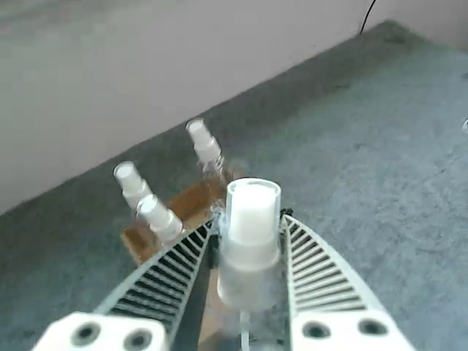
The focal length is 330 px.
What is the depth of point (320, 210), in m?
0.41
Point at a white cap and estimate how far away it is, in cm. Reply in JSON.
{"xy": [207, 149], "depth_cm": 32.4}
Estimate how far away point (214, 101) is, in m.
0.55
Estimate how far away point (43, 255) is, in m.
0.41
